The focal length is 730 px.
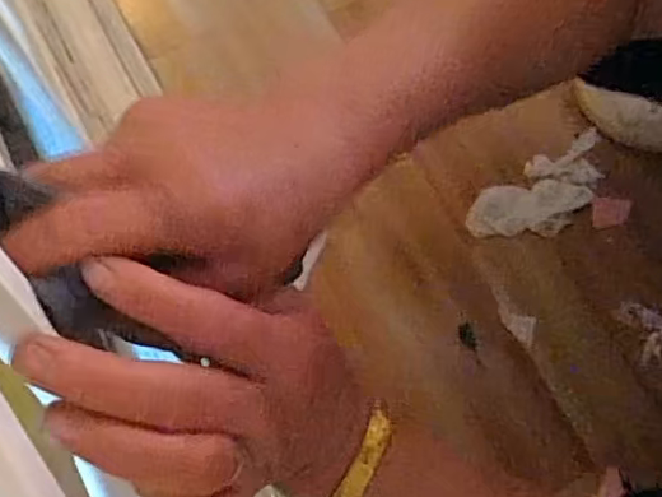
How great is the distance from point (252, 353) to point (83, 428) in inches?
2.46

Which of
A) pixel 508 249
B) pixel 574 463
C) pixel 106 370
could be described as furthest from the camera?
pixel 508 249

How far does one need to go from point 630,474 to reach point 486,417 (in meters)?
0.141

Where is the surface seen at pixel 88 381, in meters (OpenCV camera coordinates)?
(-0.075, 0.041, 0.222)

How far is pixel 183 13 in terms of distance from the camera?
807 millimetres

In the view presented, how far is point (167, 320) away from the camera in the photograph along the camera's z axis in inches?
9.49

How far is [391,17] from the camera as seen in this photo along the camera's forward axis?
0.834 meters

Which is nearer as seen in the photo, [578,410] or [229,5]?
[578,410]

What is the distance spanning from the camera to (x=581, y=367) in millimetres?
748

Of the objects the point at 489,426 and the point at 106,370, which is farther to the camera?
the point at 489,426

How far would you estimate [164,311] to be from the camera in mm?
240

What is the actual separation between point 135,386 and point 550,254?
0.632m

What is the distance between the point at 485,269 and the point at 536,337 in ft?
0.285

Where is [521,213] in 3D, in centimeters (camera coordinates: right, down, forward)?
(20.0, -3.7, 77.0)

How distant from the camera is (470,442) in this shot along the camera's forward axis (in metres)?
0.721

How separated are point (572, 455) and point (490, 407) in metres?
0.088

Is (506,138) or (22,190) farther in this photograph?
(506,138)

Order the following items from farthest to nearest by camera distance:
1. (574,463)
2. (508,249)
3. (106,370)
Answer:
(508,249) > (574,463) > (106,370)

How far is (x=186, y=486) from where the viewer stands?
9.13 inches

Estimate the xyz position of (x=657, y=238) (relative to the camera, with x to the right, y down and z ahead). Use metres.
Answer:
(0.345, -0.010, 0.777)

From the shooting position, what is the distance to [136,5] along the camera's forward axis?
807 millimetres

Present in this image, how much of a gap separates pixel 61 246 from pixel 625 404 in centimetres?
64.1

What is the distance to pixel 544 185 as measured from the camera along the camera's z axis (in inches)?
30.76
